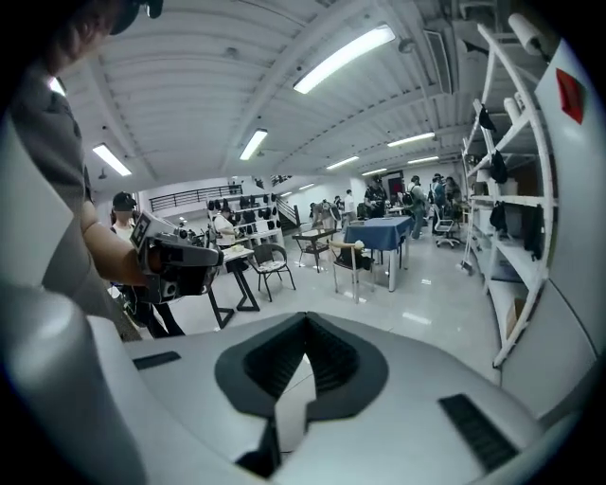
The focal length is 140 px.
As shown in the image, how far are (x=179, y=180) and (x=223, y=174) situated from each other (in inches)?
51.94

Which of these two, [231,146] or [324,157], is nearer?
[231,146]

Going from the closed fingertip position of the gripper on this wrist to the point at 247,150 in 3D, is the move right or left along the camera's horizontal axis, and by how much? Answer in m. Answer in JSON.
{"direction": "left", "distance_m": 1.184}

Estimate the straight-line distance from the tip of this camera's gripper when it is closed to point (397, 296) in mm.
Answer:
1785

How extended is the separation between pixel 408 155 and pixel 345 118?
3.40m

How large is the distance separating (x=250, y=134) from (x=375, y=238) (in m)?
3.19

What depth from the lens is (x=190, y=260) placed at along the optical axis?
0.643 ft

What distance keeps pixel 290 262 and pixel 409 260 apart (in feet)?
7.91

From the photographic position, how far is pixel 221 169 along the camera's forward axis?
11.696 ft

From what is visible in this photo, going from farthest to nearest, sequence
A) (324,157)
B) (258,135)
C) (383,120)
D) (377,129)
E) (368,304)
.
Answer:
(324,157)
(377,129)
(383,120)
(258,135)
(368,304)

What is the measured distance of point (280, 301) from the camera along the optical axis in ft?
5.91

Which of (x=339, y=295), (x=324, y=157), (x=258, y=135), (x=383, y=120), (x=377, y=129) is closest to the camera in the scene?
(x=339, y=295)

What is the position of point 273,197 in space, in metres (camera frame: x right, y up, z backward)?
(-1.020, 1.477, -4.377)

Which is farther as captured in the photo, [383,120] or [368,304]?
[383,120]

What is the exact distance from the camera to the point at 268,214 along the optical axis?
439.6cm

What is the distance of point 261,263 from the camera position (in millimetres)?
2130

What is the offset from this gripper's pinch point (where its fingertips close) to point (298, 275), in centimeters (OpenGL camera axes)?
(-11.1, -50.7, -243.0)

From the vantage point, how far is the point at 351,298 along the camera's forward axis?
5.274ft

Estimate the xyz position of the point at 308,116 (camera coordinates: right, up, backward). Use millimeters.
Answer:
(56, 2505, -2261)

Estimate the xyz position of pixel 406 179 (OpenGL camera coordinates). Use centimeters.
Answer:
(392.7, 250.2, -461.6)

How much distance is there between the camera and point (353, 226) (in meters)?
1.69

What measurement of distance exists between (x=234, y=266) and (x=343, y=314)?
4.197 feet

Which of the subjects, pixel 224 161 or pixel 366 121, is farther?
pixel 224 161

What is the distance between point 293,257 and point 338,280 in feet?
5.71

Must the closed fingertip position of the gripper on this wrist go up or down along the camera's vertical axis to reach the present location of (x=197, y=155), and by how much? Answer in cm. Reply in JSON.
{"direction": "up", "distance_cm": 216.8}

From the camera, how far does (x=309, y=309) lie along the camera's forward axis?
5.149 ft

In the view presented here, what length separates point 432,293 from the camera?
1.29 meters
